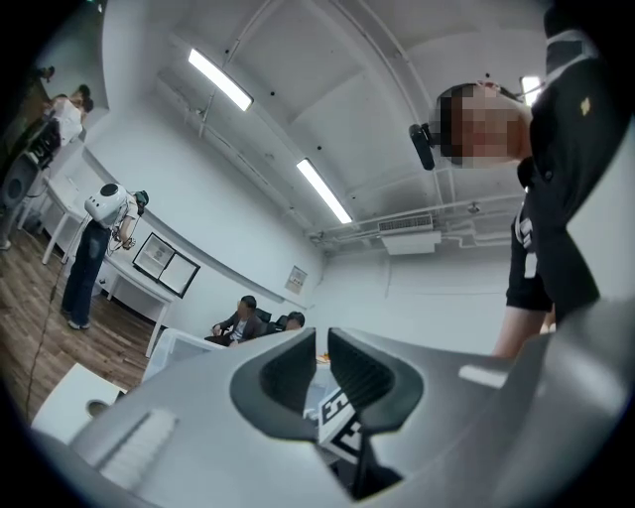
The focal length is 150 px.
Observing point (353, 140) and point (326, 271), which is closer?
point (353, 140)

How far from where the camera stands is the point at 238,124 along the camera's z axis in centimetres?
184.0

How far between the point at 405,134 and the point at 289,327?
108.59 inches

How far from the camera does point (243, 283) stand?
2.597 meters

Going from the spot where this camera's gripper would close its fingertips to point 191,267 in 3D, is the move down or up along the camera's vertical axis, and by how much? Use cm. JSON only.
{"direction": "down", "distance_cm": 12.4}

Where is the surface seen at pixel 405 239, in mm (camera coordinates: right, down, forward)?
(1410, -227, 2332)

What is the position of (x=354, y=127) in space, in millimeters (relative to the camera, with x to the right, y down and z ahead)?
(451, -1717, 1669)

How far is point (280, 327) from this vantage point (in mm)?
1622

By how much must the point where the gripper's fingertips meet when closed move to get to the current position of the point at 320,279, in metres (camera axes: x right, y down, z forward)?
(-0.023, 0.633, 3.748)

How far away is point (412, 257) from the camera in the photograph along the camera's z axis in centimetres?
275.1

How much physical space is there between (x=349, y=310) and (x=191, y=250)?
3.088m

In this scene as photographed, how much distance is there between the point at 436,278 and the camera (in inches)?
88.93

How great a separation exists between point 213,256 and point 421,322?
3604 millimetres

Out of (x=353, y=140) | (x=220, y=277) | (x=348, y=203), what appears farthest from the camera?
(x=348, y=203)

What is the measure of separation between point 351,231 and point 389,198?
1122 millimetres

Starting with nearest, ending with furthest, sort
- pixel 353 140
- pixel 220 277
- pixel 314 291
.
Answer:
pixel 353 140 → pixel 220 277 → pixel 314 291

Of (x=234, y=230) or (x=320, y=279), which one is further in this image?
(x=320, y=279)

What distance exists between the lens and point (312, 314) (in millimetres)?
3353

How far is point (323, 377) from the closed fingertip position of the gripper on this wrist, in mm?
490

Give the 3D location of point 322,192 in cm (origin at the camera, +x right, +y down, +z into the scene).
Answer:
(2.0, -87.5, 208.9)

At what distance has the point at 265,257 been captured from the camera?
2889mm

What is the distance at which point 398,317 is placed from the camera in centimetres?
231.1

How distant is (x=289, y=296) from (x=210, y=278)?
5.329 feet

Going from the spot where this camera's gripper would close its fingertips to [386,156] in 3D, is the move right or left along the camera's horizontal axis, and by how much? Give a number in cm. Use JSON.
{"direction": "right", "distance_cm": 94.0}

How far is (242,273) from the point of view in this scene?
254.8 centimetres

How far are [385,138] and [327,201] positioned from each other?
1.235 m
